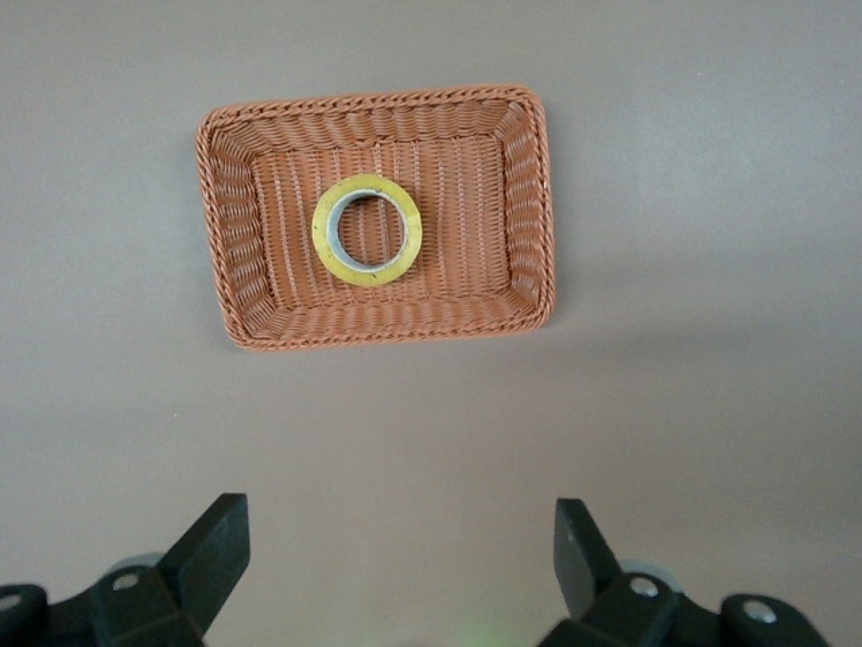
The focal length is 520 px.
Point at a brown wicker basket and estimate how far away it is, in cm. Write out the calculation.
Position in the image: (465, 148)
Edges: (209, 230), (549, 205)
Size in pixels = sqrt((549 - 209)**2 + (230 - 205)**2) = 341 px
Real size ~ 34.1 cm
Distance = focal length * real size / size in pixels = 520 * 34.1 / 341 = 52.0 cm
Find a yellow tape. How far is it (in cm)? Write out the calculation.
Position in the image: (354, 188)
Edges: (317, 205), (417, 255)
Size in pixels = sqrt((417 - 317)**2 + (255 - 205)**2) = 112 px
Real size ~ 11.2 cm
Distance = focal length * real size / size in pixels = 520 * 11.2 / 112 = 52.0 cm
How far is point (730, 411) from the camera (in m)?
0.62
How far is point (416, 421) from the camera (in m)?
0.62
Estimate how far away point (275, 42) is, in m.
0.55
